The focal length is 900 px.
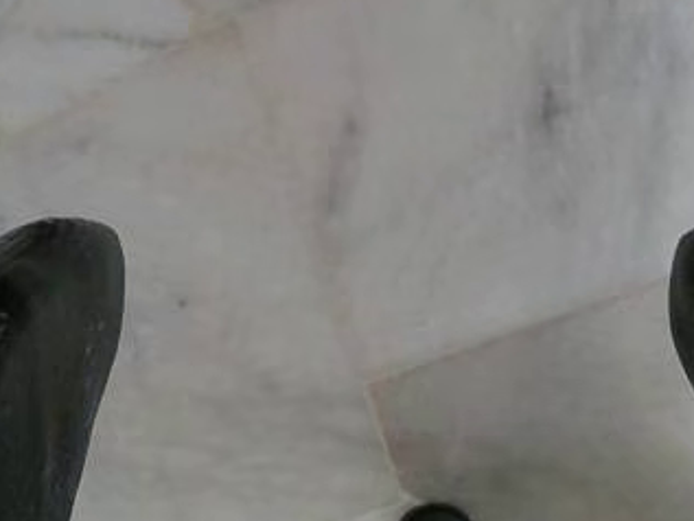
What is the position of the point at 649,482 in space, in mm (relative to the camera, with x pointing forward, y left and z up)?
(662, -220, -161)

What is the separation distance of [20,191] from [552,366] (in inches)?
17.70

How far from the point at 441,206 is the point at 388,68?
0.12m

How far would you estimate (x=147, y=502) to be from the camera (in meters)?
0.69

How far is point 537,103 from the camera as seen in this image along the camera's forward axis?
0.70 meters

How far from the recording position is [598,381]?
0.67 m

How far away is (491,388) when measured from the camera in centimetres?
67.9

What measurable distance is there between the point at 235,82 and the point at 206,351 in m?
0.22

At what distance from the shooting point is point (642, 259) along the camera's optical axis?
684 millimetres

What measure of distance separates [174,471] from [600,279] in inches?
14.07

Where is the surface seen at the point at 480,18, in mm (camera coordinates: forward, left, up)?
(715, -109, 198)

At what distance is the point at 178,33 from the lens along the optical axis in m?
0.73

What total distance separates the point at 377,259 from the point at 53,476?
622mm

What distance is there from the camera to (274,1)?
0.73 metres

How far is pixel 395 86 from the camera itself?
71.3 cm

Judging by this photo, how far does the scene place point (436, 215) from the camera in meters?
0.70

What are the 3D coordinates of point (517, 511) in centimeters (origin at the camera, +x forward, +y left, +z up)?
(66.6, -12.5, -18.2)

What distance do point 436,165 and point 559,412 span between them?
209mm
